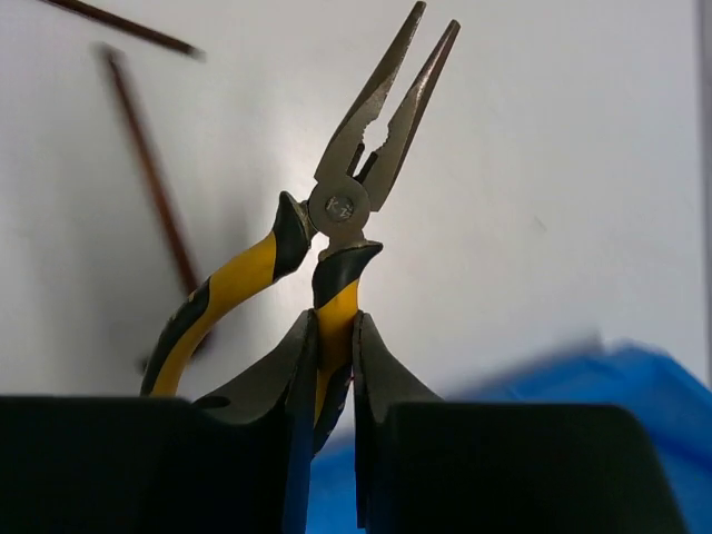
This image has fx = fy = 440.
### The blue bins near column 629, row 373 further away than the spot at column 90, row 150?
yes

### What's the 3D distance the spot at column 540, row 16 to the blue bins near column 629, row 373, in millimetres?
256 mm

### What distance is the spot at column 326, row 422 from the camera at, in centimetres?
12.9 cm

